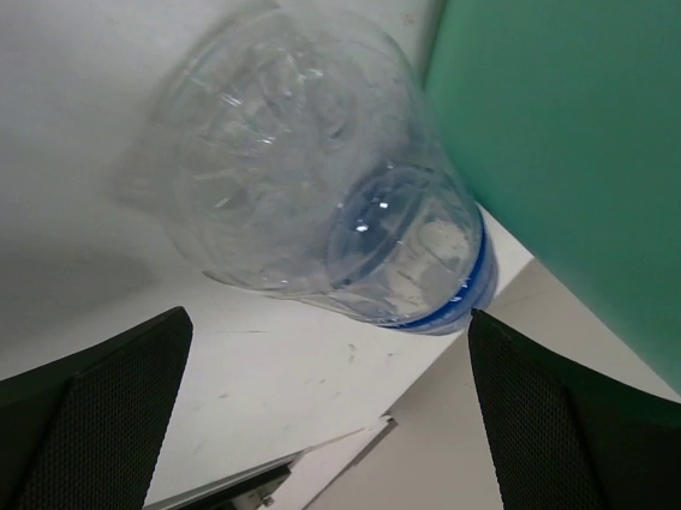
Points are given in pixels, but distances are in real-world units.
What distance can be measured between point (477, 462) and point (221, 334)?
1.567ft

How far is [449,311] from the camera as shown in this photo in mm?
175

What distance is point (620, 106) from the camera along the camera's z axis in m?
0.109

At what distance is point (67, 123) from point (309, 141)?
74 millimetres

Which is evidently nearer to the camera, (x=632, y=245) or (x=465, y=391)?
(x=632, y=245)

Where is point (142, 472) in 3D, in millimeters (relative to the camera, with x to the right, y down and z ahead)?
(-49, 54, 114)

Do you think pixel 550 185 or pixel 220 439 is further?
pixel 220 439

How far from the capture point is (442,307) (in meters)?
0.172

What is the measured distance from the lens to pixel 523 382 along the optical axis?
103mm

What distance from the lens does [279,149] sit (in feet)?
0.503

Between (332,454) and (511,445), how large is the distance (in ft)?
1.556

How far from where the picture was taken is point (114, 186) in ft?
0.412

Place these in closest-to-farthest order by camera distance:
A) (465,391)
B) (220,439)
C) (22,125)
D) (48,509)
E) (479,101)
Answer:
1. (48,509)
2. (22,125)
3. (479,101)
4. (220,439)
5. (465,391)

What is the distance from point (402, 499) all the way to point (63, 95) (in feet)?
2.118

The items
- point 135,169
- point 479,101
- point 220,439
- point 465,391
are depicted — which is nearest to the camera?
point 135,169

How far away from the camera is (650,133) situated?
106mm

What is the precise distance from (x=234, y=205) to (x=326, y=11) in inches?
2.60

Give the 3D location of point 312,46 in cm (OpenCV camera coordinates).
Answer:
(-0.8, -5.9, 13.4)

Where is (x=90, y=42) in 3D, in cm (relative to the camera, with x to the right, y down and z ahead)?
(-5.2, -4.4, 9.9)

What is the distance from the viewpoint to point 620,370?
1.638ft

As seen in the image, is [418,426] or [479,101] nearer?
[479,101]

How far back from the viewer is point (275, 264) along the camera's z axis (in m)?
0.197

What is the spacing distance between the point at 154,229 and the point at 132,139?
0.033 meters
